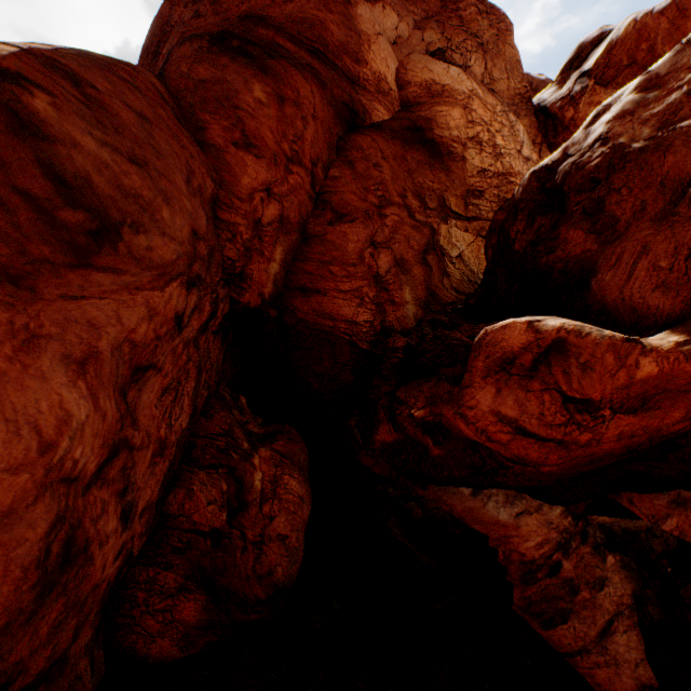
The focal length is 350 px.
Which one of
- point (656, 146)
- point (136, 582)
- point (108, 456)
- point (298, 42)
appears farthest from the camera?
point (298, 42)

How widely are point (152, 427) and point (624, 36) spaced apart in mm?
28304

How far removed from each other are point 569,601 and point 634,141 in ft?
42.4

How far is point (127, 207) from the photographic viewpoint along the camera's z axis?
8812 mm

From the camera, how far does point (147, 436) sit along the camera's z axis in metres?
9.87

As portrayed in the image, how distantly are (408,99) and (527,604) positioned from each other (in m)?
20.4

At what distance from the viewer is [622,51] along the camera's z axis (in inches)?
713

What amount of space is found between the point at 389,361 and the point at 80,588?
10.4 metres

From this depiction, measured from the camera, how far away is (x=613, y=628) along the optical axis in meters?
10.1

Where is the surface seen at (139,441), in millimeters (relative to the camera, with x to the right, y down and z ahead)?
(-5721, 2658, 9609)

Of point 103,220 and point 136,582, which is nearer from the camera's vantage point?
point 103,220

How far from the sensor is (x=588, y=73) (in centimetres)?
1978

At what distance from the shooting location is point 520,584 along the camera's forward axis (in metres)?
11.2

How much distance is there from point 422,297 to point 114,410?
12.1m

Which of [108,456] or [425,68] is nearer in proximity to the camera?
[108,456]

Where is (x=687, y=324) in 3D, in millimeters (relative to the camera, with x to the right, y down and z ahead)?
(5888, -363, 5953)

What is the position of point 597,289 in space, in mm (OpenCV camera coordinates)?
(5473, -1207, 7500)

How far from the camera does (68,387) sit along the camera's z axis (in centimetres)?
746

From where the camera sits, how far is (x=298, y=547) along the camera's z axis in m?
13.1

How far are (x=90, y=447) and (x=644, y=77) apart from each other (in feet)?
50.8

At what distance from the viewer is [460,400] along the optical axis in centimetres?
841

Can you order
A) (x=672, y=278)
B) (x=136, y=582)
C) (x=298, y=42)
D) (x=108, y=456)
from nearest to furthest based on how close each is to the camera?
(x=672, y=278), (x=108, y=456), (x=136, y=582), (x=298, y=42)

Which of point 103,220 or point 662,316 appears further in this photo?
point 103,220
